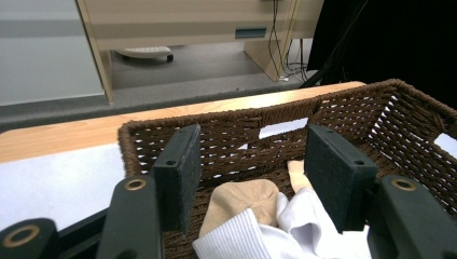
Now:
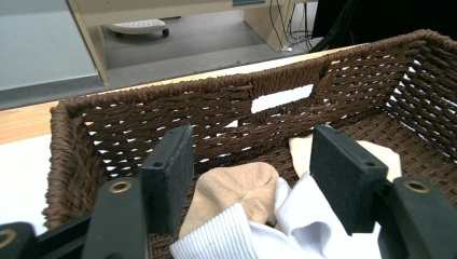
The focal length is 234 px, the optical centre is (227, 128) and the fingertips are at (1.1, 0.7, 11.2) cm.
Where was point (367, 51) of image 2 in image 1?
[350, 94]
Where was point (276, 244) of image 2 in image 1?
[278, 240]
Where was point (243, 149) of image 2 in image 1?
[249, 168]
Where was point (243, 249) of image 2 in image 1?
[254, 242]
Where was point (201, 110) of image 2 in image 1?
[220, 135]
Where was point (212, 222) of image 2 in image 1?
[227, 224]
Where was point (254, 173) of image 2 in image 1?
[259, 188]
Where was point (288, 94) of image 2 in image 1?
[288, 124]
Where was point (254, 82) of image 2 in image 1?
[263, 115]
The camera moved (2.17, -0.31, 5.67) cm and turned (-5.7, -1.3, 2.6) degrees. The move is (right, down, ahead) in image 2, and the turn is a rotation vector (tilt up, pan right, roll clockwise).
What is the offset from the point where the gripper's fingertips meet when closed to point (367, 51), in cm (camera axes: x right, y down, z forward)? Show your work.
In image 1: (350, 94)
Lens distortion: small, but the shift is too small to rely on once the turn is undone
Depth: about 24.3 cm
Right of the camera = (x - centre x) * depth / focal length = (367 - 227) * 24.3 / 234 = 14.5 cm
Down from the camera = (y - centre y) * depth / focal length = (51 - 128) * 24.3 / 234 = -8.0 cm
Offset = (right, down, depth) - fingertips = (14.5, -8.0, 24.3) - (1.1, 0.7, 11.2) = (13.4, -8.7, 13.1) cm
Would the fingertips close on that exact spot? no
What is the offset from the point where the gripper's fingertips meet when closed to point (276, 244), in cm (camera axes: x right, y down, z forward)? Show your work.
In image 1: (278, 240)
Lens distortion: small
Corrected for the turn = (278, 240) rotated by (5.7, 1.3, -2.6) degrees = (286, 211)
Disparity in y = 211 - 244 = -33 px
Pixels from centre = 211 - 128 = 83 px
Depth = (focal length * move down - pixels from centre * move ahead) / disparity = (234 * (-0.31) - 83 * 5.67) / (-33) = (-72.54 - 470.61) / (-33) = -543.15 / (-33) = 16.5 cm
Right of the camera = (x - centre x) * depth / focal length = (276 - 227) * 16.5 / 234 = 3.5 cm
Down from the camera = (y - centre y) * depth / focal length = (244 - 128) * 16.5 / 234 = 8.2 cm
Offset = (right, down, depth) - fingertips = (3.5, 8.2, 16.5) - (1.1, 0.7, 11.2) = (2.4, 7.5, 5.3) cm
Would the fingertips close on that exact spot? no
